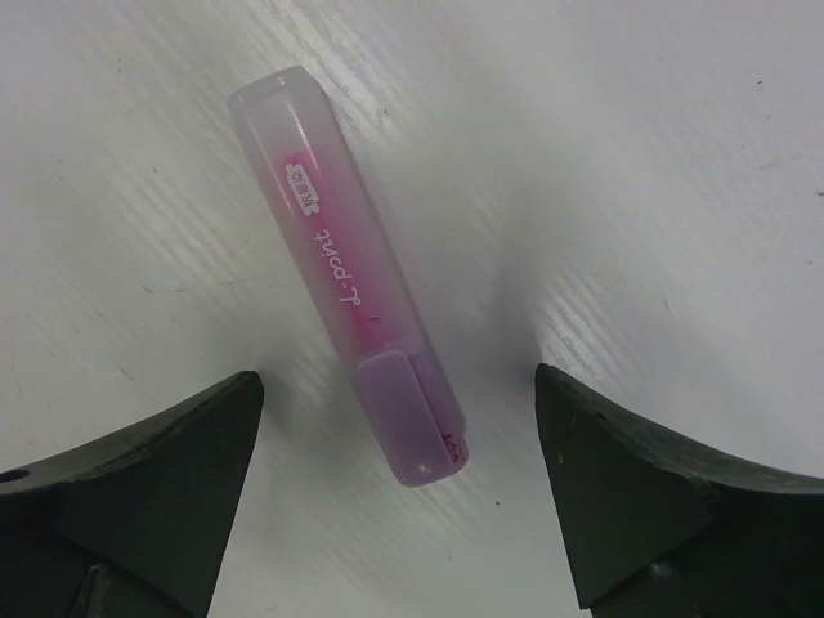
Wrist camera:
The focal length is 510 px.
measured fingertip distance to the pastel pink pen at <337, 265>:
0.04 metres
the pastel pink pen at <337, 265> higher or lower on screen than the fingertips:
higher
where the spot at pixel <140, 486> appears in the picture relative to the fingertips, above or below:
below
